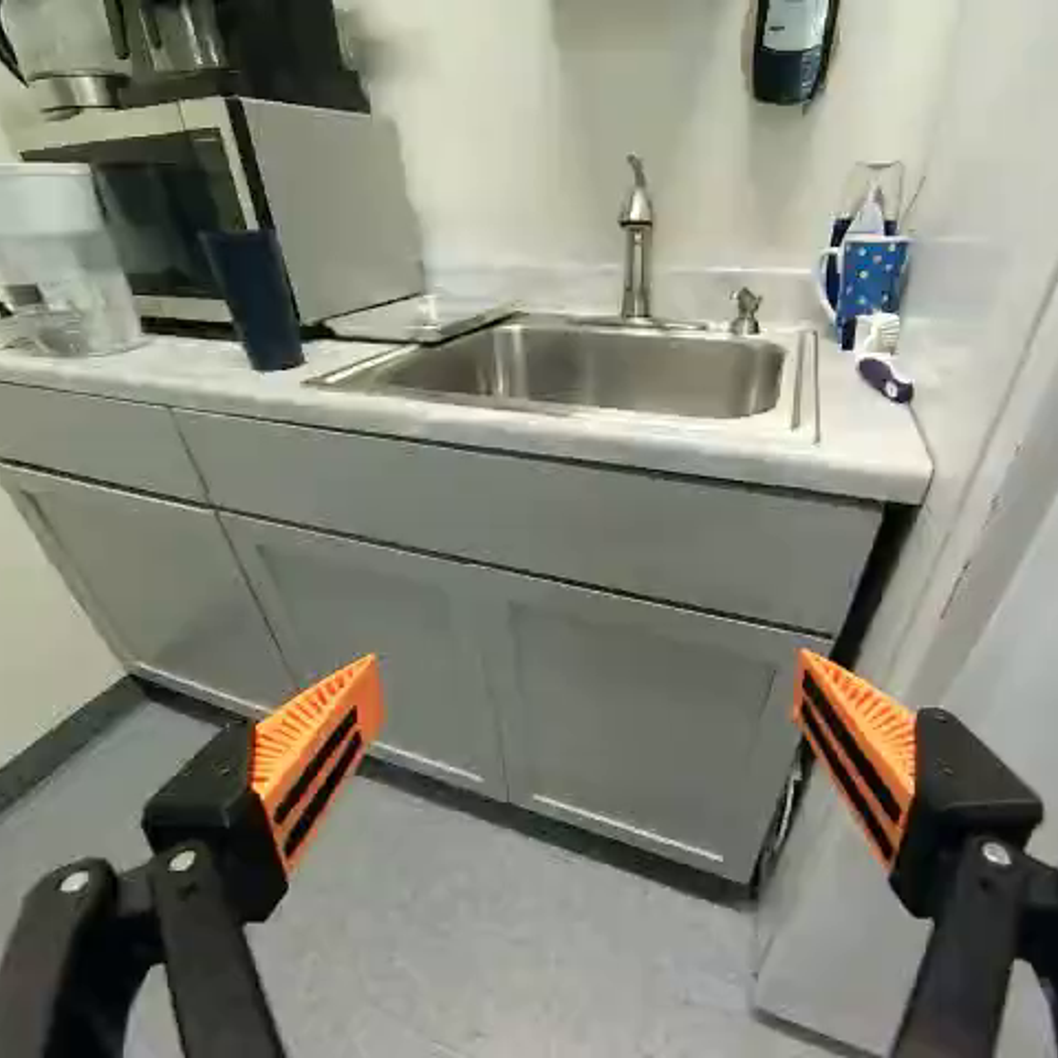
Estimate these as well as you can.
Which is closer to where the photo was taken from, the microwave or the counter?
the counter

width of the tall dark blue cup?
0.080 m

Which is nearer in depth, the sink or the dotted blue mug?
the dotted blue mug

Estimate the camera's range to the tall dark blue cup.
0.671 m

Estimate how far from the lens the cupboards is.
0.765 m

